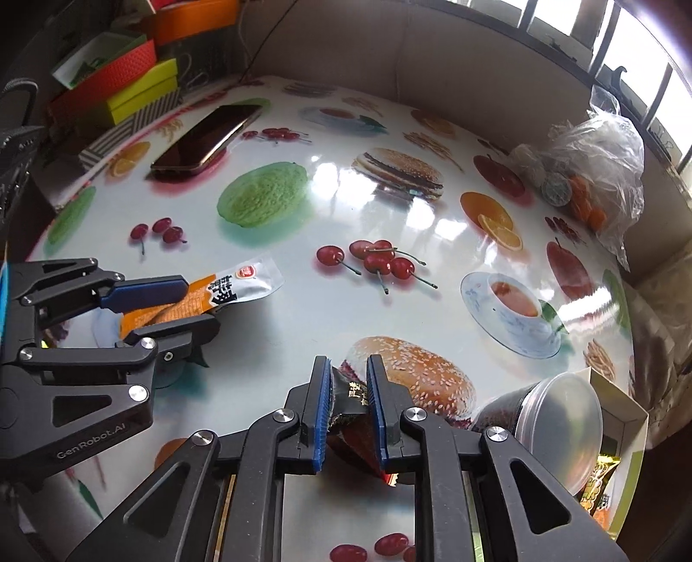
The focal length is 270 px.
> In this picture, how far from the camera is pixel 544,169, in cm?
~26.2 centimetres
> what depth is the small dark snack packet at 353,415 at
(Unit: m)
~0.102 metres
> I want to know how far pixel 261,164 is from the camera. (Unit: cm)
~22.9 centimetres
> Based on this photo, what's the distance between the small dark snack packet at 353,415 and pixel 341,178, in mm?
~201 millimetres
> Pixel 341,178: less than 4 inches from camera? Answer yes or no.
no
